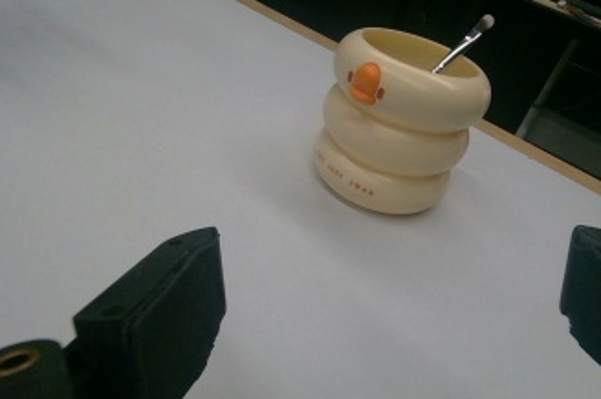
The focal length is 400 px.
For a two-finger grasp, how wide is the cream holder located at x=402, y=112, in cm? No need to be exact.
Just about 10 cm.

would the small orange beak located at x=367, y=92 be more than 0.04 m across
no

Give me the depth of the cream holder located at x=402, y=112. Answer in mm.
Roughly 225 mm.

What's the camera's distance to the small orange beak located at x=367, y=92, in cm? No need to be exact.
Maybe 22 cm.

